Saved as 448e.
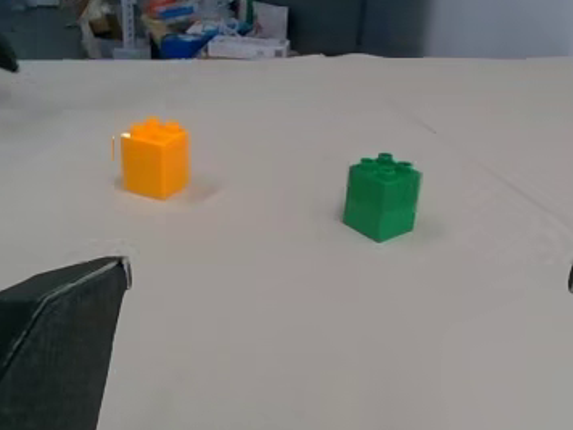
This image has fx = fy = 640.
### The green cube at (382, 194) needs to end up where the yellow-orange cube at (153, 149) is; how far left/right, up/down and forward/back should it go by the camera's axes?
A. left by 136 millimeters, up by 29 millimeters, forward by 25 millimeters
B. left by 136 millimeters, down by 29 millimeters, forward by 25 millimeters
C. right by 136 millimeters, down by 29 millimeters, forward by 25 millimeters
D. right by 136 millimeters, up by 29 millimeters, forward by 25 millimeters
A

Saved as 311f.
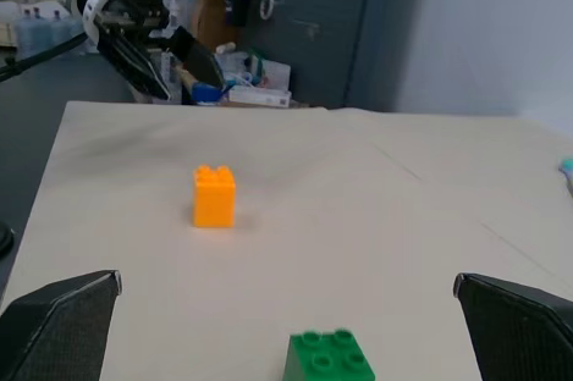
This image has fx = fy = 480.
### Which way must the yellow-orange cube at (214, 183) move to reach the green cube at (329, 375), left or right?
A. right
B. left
A

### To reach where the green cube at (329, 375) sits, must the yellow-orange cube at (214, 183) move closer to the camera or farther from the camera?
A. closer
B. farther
A

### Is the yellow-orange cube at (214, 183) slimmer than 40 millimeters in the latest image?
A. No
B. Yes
B

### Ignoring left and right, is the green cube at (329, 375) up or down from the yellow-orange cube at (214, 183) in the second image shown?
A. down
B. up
A

